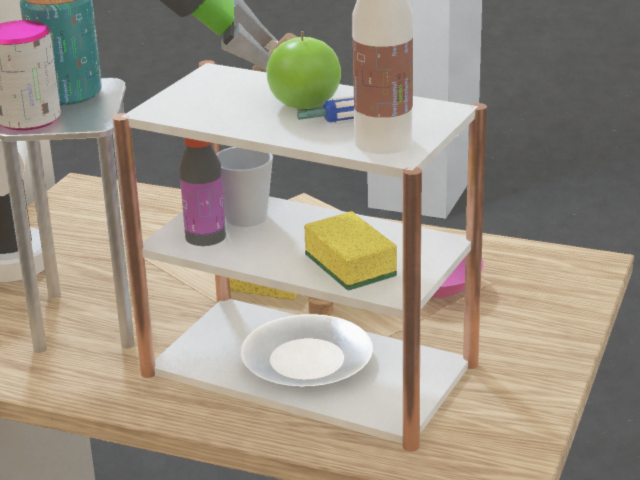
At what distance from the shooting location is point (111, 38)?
485.2cm

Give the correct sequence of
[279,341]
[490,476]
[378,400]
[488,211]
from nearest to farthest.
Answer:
[490,476] < [378,400] < [279,341] < [488,211]

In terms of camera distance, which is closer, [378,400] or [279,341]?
[378,400]

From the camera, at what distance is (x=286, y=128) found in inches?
55.92

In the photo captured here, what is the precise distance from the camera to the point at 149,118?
4.775 ft

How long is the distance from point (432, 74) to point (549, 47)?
4.677 ft

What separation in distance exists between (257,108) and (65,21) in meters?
0.262

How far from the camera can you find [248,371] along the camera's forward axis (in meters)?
1.599

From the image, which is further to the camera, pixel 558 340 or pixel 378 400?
pixel 558 340

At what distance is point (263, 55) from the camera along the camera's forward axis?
1.737m

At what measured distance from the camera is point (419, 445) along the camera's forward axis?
4.833 ft

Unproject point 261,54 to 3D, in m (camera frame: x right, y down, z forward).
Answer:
(-0.076, -0.241, 1.736)

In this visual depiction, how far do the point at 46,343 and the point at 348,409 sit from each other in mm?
411

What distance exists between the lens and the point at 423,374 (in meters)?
1.583

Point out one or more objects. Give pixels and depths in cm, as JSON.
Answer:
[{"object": "cup", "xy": [245, 185], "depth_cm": 154.3}, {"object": "sponge", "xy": [350, 250], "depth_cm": 143.6}]

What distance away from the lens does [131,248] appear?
5.015ft

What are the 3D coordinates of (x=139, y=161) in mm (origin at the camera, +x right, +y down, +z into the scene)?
(-527, -229, 3893)

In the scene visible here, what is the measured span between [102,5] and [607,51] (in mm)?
1952
